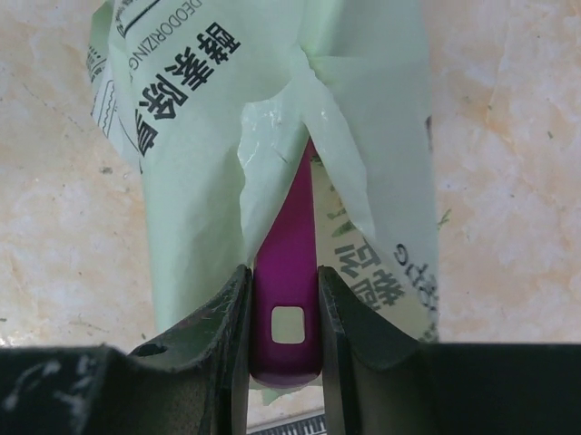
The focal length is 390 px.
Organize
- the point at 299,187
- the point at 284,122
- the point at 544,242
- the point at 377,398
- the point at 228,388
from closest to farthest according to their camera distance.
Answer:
1. the point at 377,398
2. the point at 228,388
3. the point at 284,122
4. the point at 299,187
5. the point at 544,242

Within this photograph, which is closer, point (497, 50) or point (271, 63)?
point (271, 63)

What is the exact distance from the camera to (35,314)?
0.322 meters

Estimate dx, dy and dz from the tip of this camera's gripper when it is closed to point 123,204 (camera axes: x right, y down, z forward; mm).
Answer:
(-128, -32, 153)

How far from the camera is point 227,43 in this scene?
117 mm

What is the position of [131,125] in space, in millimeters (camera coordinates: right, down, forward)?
(-54, -31, 135)

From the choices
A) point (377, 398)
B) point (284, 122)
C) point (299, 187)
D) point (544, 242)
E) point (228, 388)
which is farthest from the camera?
point (544, 242)

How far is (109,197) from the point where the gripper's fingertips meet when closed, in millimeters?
207

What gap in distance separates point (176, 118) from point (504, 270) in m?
0.311

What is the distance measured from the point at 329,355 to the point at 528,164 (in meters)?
0.282

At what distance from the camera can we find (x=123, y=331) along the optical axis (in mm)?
328

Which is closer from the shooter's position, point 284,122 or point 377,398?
point 377,398

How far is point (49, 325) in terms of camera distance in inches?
12.77

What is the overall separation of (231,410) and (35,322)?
317 mm

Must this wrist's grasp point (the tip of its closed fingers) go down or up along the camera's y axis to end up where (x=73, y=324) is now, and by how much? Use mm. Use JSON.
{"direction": "down", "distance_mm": 67}

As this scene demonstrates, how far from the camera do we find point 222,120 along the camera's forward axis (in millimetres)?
115

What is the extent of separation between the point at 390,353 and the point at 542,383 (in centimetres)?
4.1

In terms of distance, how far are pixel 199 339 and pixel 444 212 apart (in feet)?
0.894

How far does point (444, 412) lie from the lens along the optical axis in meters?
0.034

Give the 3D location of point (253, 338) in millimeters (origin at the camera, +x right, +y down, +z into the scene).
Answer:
(-11, 36, 118)

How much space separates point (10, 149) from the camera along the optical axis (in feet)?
0.947

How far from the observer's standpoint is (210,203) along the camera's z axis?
0.118 metres

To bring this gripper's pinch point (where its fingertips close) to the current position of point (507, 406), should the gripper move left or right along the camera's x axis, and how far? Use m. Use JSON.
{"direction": "right", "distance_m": 0.017}

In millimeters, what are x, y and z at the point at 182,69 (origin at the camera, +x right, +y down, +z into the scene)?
(-32, -44, 116)

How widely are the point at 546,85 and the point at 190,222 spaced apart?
0.299 meters

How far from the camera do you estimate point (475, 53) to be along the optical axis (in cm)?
28.2
